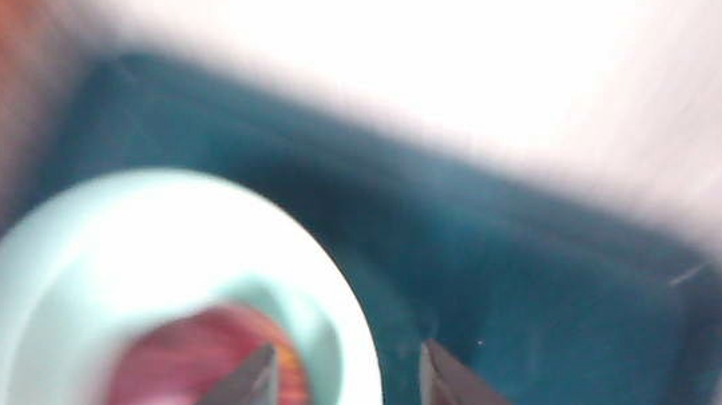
- Would a 40 mm advance of the TCP along its approach vector fall short of the bowl at [55, 302]?
- yes
- right of the claw: the bowl at [55, 302]?
- no
